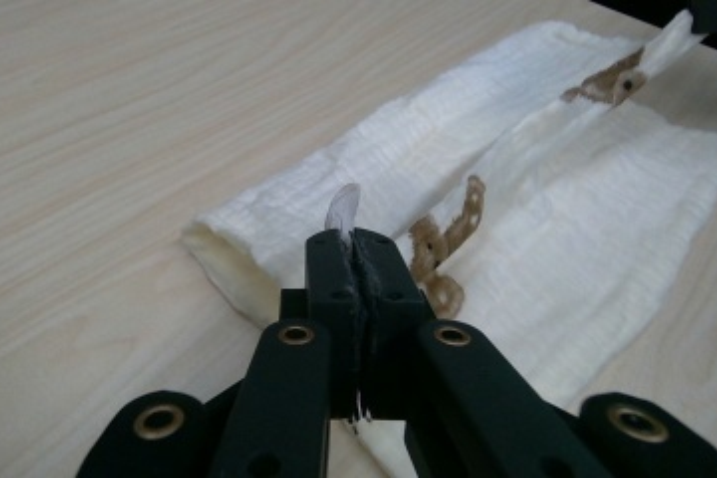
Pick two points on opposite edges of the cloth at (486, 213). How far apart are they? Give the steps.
Real size ≈ 17.6 cm
Edge pixels: (414, 92), (586, 381)
Size in pixels = √((586 − 414)² + (381 − 92)²) = 336 px
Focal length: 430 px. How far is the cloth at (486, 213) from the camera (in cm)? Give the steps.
Depth = focal length × real size / size in pixels = 430 × 17.6 / 336 = 22.5 cm
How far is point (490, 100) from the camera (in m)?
0.266
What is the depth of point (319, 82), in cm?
27.8
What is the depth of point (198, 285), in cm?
18.4
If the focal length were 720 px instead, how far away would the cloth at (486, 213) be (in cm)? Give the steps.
Depth = focal length × real size / size in pixels = 720 × 17.6 / 336 = 37.7 cm
